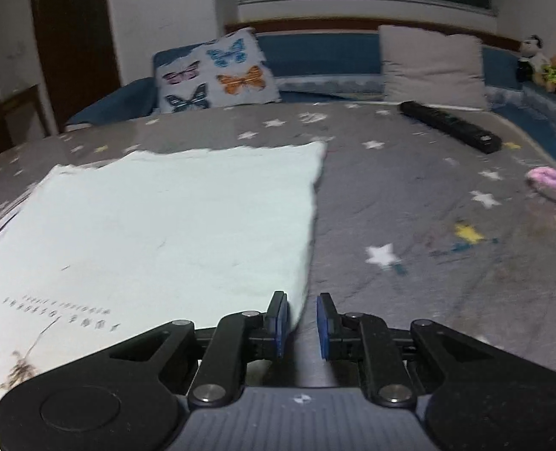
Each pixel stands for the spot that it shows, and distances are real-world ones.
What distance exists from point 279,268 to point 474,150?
292mm

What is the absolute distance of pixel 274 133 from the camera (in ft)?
1.301

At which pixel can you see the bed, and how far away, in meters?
(430, 247), 0.205 meters

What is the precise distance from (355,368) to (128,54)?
2410mm

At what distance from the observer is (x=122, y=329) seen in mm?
173

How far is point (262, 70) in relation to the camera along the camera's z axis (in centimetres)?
152.5

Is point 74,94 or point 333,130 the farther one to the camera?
point 74,94

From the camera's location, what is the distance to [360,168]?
304 mm

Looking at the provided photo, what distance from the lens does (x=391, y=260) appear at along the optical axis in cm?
20.0

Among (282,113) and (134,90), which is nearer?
(282,113)

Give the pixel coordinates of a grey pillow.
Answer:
(433, 66)

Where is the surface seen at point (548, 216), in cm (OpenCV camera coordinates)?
(24.7, -0.8, 21.3)

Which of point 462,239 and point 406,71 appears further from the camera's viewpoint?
point 406,71

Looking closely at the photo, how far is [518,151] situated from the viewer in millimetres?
319

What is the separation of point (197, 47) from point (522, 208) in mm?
1811

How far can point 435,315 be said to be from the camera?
161mm

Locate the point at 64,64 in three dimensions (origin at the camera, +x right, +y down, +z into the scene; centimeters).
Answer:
(-178.5, -130.0, 190.7)

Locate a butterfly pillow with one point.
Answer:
(216, 76)

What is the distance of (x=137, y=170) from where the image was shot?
34.5 centimetres

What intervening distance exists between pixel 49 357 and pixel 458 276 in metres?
0.276

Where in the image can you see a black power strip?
(451, 127)
